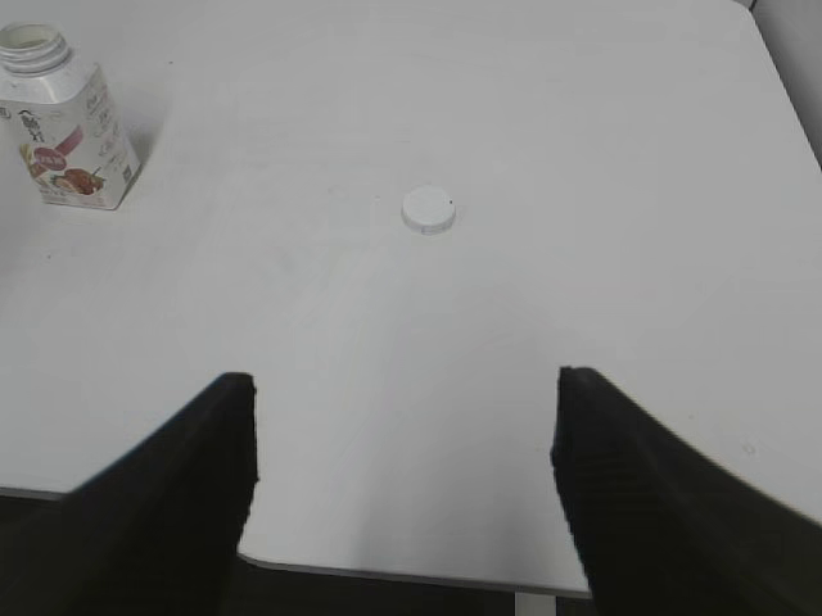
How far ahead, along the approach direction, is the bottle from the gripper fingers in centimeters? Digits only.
31.4
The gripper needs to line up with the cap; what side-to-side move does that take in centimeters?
right by 2.1
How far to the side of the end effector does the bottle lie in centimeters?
left by 21.1
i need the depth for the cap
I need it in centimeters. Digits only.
46.3
